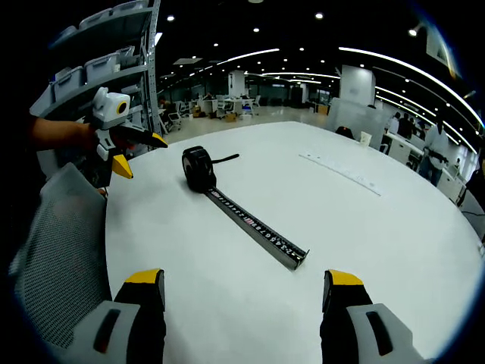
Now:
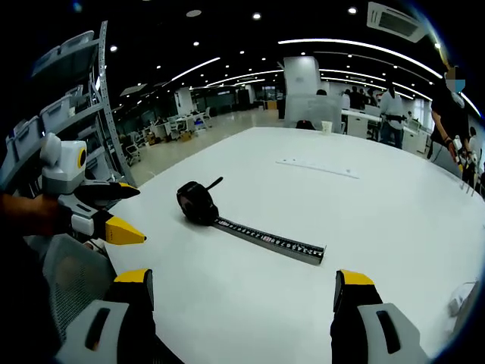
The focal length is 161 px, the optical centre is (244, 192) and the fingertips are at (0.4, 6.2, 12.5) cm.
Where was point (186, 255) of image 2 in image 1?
[168, 212]
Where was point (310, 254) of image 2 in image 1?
[287, 254]
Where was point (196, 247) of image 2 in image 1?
[181, 208]
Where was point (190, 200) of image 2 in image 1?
[190, 163]
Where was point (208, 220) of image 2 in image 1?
[203, 187]
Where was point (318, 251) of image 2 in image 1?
[298, 254]
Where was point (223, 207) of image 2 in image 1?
[224, 180]
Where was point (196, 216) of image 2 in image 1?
[193, 180]
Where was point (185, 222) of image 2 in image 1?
[182, 184]
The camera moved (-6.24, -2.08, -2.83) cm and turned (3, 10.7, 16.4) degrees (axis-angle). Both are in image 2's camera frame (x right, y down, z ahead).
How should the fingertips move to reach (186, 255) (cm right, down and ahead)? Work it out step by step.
In image 1: (168, 212)
Lens distortion: small
Without the rotation = (168, 212) rotated by (-3, -10.7, -16.4) degrees = (138, 251)
Disparity in x = 138 - 186 = -48 px
Pixels from centre = 138 - 244 = -106 px
Depth = (focal length × move right - pixels from centre × move ahead) / disparity = (161 × (-6.24) - (-106) × (-2.83)) / (-48) = (-1004.64 - 299.98) / (-48) = -1304.62 / (-48) = 27.2 cm
Right of the camera ≈ -10.8 cm
Down from the camera ≈ 11.6 cm
Offset = (right, down, depth) - fingertips = (-10.8, 11.6, 27.2) - (0.4, 6.2, 12.5) = (-11.2, 5.4, 14.7) cm
If I closed now, would that point be between the fingertips? no
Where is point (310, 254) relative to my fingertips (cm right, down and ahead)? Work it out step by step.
In image 1: (287, 254)
Lens distortion: too large to triangulate
Depth by eye ≈ 22.5 cm
Right of the camera ≈ 10.3 cm
Down from the camera ≈ 9.7 cm
Offset = (right, down, depth) - fingertips = (10.3, 9.7, 22.5) - (0.4, 6.2, 12.5) = (9.9, 3.5, 10.0) cm
If I closed now, would that point be between the fingertips? no
